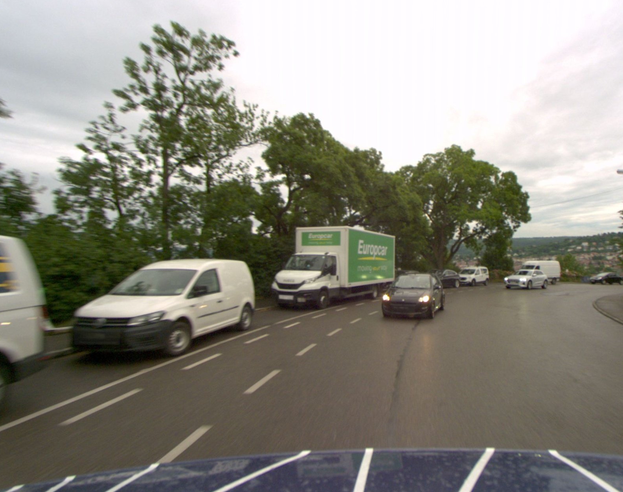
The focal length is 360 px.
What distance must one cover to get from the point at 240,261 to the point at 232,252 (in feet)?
2.13

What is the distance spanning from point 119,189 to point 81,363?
39.2 feet

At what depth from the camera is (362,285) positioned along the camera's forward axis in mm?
15923

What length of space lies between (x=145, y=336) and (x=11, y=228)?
5.50 m

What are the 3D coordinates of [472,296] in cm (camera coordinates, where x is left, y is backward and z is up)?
(-1132, -2319, -350)

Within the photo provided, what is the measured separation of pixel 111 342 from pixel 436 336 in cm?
707

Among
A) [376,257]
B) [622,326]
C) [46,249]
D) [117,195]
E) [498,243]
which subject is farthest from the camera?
[498,243]

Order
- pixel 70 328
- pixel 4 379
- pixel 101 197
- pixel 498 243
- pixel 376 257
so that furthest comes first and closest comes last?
1. pixel 498 243
2. pixel 376 257
3. pixel 101 197
4. pixel 70 328
5. pixel 4 379

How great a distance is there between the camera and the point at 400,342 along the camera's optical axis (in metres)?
8.35

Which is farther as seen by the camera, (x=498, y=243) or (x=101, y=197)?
(x=498, y=243)

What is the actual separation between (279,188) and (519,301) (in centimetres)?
1617

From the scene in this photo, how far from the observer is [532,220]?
118 ft

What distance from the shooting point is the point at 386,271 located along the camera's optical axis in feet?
60.9

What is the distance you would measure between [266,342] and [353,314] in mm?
5260

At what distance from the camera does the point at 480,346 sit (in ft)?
25.6

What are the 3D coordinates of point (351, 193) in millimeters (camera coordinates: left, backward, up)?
(-2038, -16652, 2381)

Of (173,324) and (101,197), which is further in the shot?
(101,197)

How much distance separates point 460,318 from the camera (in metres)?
12.5

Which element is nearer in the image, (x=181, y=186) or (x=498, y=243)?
(x=181, y=186)

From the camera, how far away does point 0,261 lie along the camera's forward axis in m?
4.50

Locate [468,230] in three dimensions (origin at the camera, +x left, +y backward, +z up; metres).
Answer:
(-13.48, -28.56, 1.30)

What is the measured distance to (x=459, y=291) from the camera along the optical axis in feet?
91.9

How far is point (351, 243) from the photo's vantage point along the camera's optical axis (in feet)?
49.5
